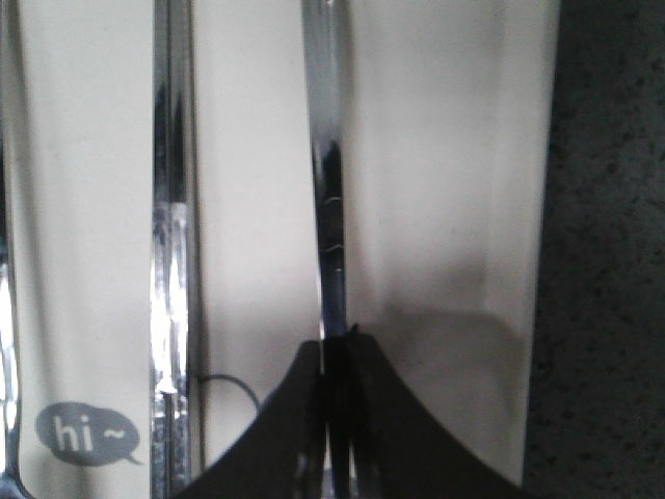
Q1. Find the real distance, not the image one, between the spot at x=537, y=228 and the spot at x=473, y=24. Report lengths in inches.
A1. 2 inches

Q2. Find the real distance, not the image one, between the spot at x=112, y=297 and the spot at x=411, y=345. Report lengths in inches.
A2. 3 inches

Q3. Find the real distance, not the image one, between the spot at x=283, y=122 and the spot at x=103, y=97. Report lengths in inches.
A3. 2 inches

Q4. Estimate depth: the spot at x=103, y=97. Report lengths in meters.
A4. 0.13 meters

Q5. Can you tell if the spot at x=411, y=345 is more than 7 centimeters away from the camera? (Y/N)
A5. Y

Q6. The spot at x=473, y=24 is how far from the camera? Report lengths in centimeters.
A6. 12 centimeters

